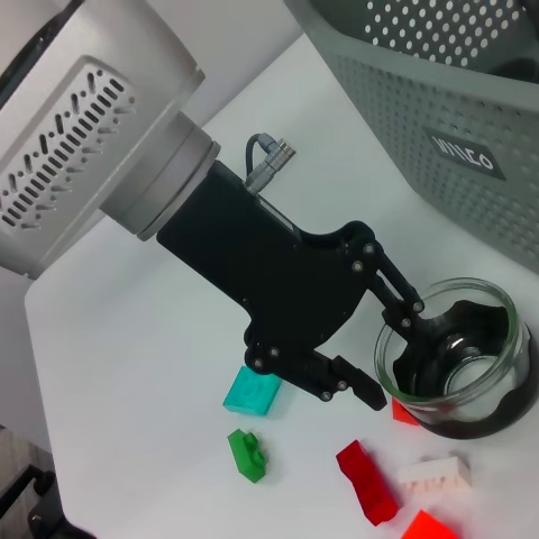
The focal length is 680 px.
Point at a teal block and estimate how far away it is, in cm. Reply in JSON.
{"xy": [252, 393], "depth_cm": 44.1}
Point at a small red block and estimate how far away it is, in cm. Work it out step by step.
Pixel: (380, 505)
Edges: (355, 489), (381, 475)
Span in pixels = √((381 − 355)² + (489 − 475)²) = 30 px
Physical span ≈ 1.6 cm
Depth = focal length × physical span / span in pixels = 680 × 1.6 / 30 = 36.3 cm
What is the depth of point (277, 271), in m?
0.277
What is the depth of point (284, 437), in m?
0.415
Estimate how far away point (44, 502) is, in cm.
165.7
